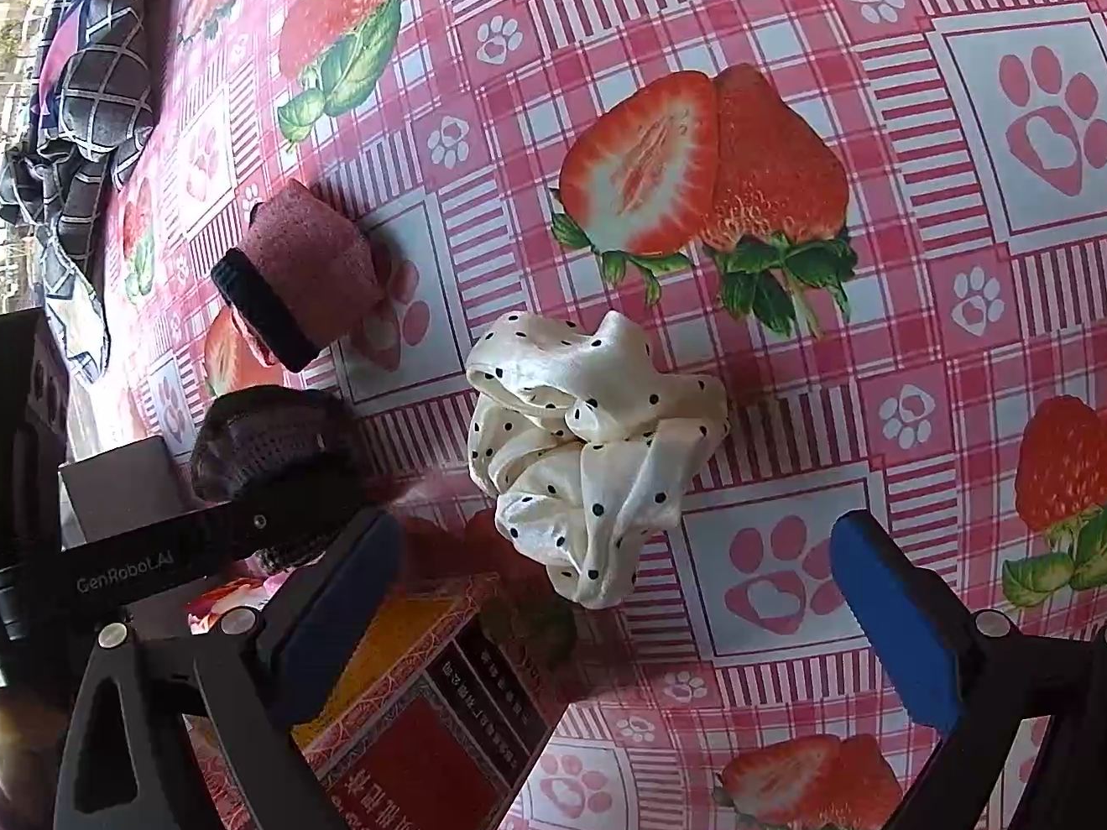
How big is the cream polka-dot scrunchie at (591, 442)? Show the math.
Actual size ≈ 6.0 cm
Edge pixels: (505, 537), (645, 333)
Apparent size = √((645 - 505)² + (537 - 333)²) = 247 px
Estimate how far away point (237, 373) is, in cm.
22.4
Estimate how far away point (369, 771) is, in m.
0.10
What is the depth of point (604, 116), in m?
0.15
